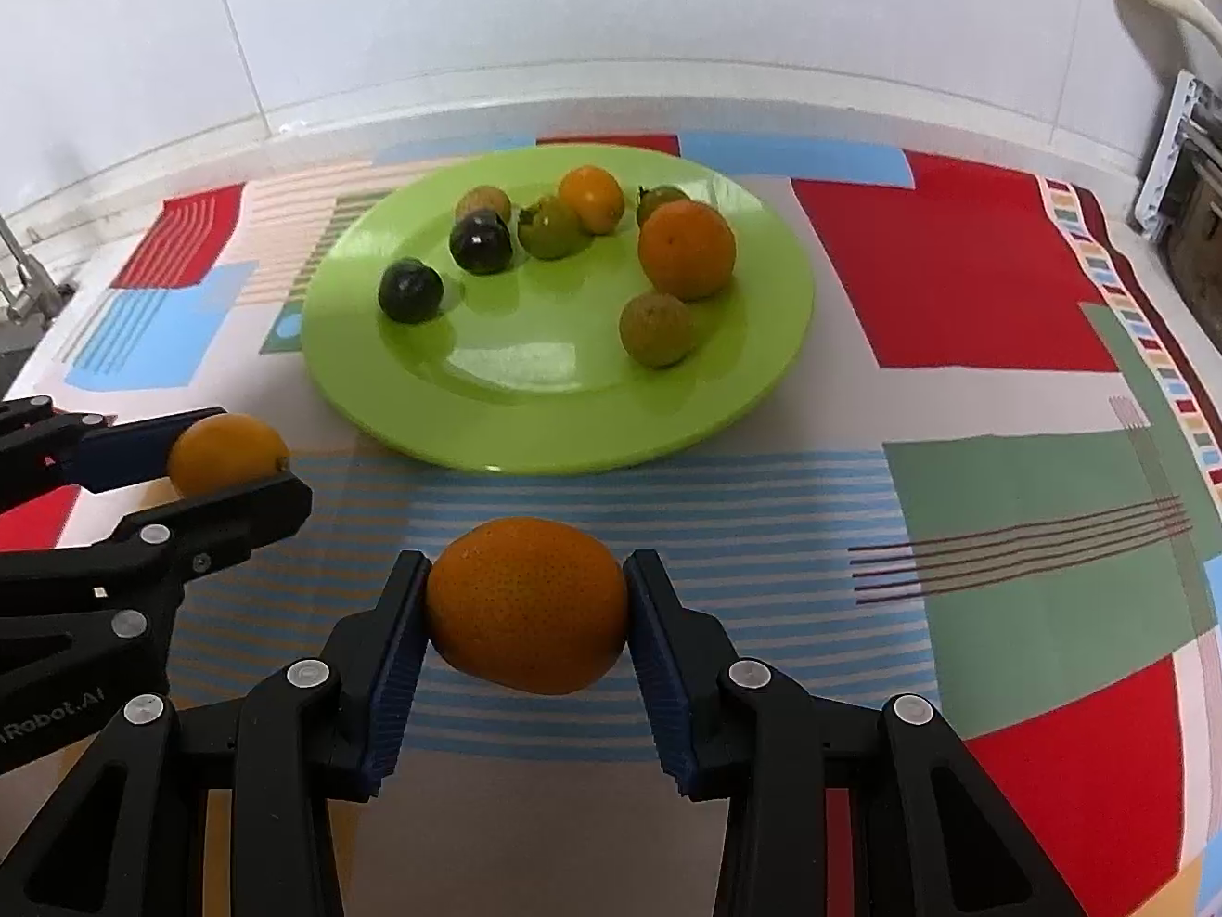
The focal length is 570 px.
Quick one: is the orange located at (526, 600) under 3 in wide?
Yep
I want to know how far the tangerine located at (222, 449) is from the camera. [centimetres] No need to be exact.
Close to 14 cm.
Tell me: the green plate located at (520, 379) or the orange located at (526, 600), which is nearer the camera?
The orange, by the look of it.
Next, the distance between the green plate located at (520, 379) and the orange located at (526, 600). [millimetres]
About 125 mm apart.
